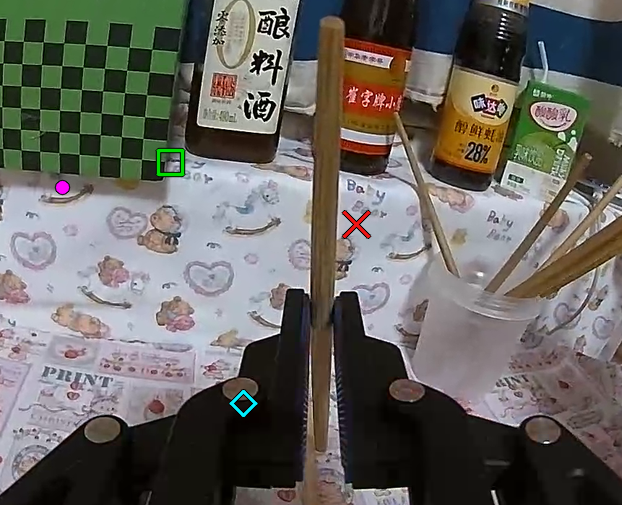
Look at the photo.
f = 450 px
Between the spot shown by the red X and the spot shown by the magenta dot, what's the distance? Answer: 20.9 centimetres
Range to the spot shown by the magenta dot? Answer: 25.6 centimetres
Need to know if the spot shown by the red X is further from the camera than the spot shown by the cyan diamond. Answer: yes
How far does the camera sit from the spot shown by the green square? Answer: 28.1 centimetres
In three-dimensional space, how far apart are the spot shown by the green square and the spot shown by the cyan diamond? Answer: 23.7 centimetres
